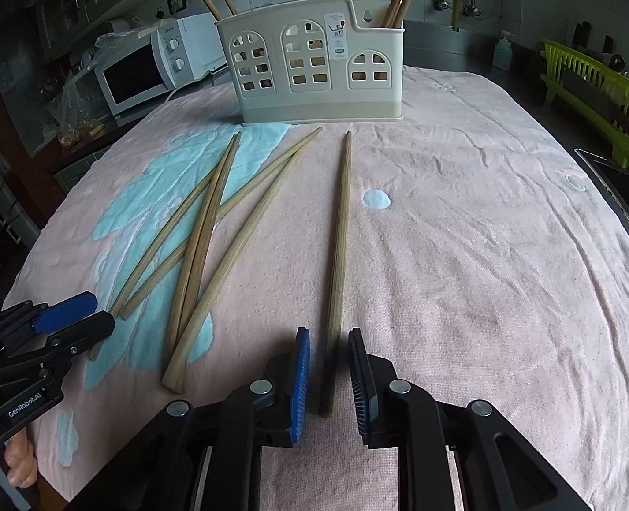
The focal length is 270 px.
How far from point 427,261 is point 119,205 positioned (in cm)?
30.7

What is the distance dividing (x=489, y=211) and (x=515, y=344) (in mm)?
99

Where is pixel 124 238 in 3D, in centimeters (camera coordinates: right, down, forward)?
(-17.6, -1.8, 20.6)

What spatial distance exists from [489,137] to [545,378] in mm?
247

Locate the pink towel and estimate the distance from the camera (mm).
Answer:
[480,255], 144 mm

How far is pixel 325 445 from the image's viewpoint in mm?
96

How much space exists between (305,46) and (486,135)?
210 mm

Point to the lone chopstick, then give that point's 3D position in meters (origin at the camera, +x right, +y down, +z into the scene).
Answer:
[339,250], at (0.015, -0.003, 0.159)

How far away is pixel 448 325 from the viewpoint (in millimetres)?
123

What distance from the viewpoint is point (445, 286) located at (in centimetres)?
13.5

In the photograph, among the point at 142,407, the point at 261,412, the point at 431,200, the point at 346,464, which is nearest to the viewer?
the point at 261,412

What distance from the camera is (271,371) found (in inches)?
3.49

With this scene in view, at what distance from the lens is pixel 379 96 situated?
0.801ft

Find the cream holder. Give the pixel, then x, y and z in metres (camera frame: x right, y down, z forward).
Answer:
[313,74], at (-0.003, -0.186, 0.234)

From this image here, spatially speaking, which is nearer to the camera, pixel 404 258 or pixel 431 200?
pixel 404 258

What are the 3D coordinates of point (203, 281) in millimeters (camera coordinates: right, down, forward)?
(-70, 16, 161)

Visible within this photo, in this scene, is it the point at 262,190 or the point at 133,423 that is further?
the point at 262,190

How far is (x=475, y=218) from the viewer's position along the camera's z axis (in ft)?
0.533

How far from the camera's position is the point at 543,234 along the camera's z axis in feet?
0.477

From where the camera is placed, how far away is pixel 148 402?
0.114 meters
